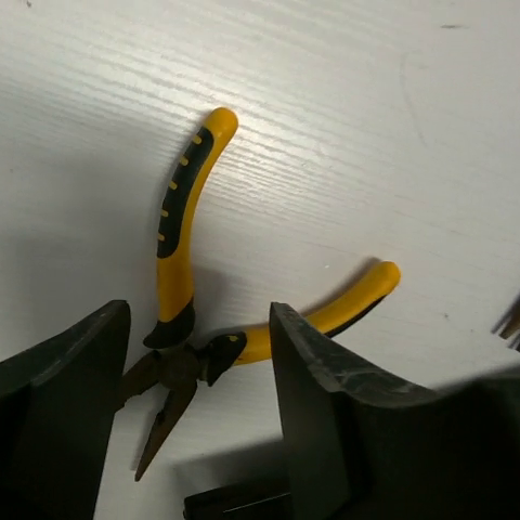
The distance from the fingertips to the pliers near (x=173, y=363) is 4 centimetres.
